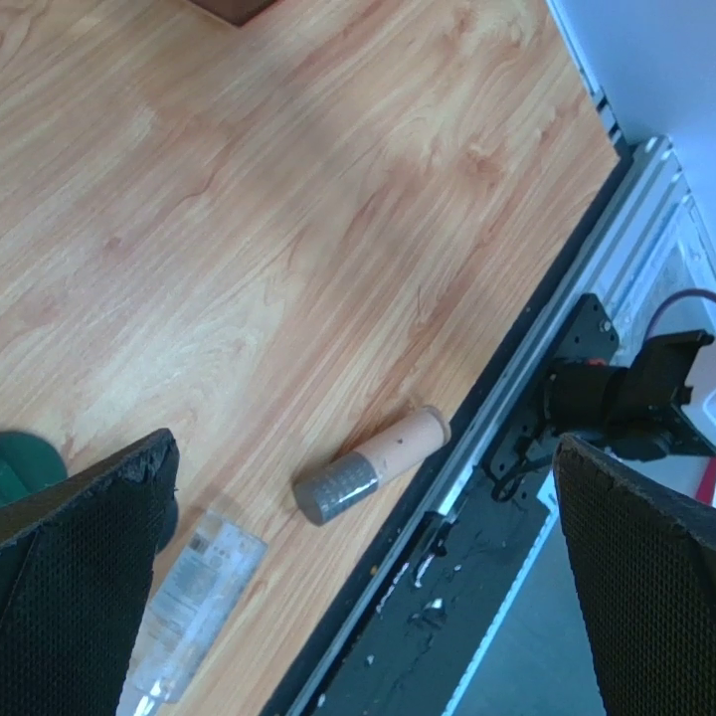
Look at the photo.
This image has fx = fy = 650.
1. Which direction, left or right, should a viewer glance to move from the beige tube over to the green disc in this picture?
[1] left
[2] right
1
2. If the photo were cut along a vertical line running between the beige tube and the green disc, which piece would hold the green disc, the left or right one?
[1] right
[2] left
2
